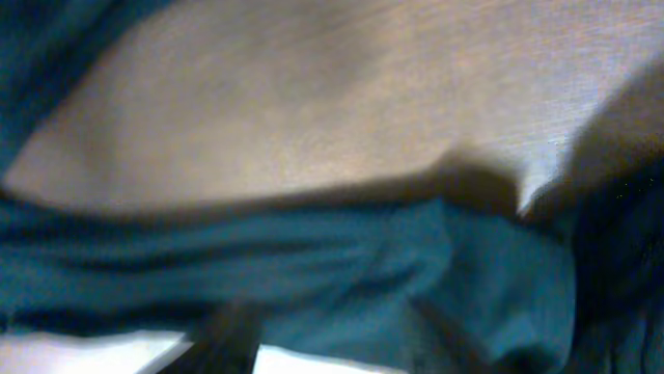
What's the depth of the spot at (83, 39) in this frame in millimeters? 240mm
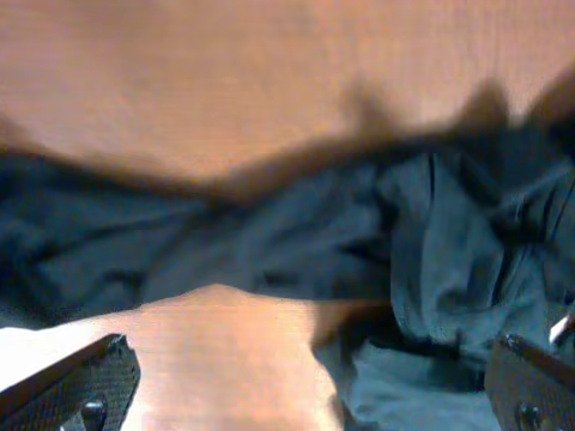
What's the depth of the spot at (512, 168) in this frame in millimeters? 245mm
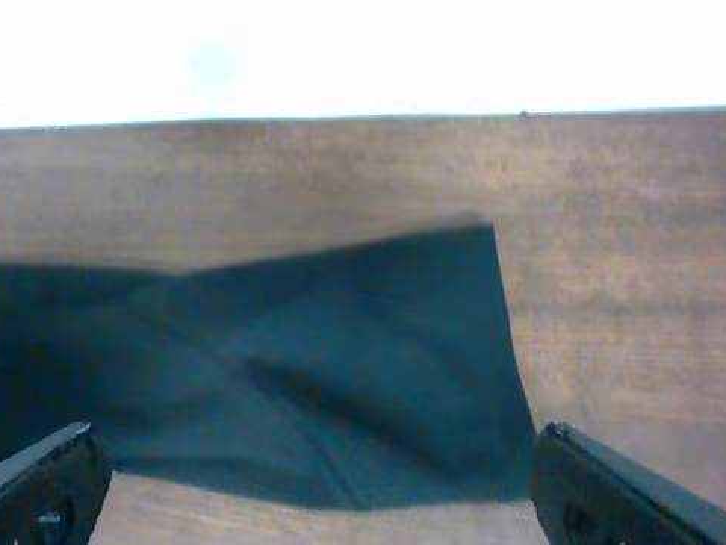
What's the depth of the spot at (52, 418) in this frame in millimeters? 250mm
